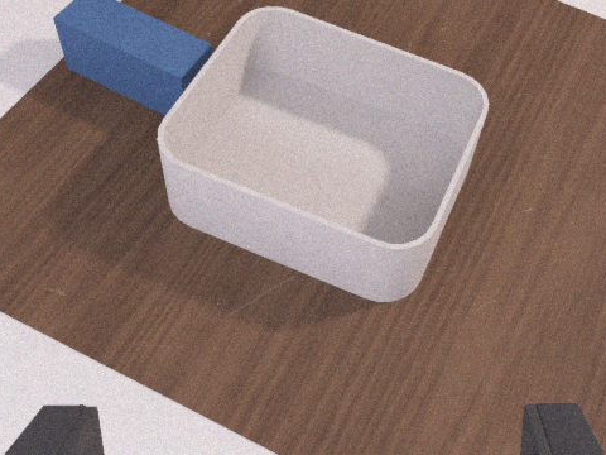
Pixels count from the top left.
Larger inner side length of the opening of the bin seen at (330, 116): 4.0 inches
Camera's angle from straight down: 33°
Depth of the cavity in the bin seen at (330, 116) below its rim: 1.4 inches
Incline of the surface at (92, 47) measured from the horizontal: 90°
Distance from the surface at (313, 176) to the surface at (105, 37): 3.9 inches
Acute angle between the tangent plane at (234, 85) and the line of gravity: 0°
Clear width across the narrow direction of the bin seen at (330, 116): 3.4 inches
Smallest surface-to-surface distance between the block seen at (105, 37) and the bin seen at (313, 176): 0.3 inches
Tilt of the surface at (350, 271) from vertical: 0°
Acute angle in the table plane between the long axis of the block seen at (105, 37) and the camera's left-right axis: 30°
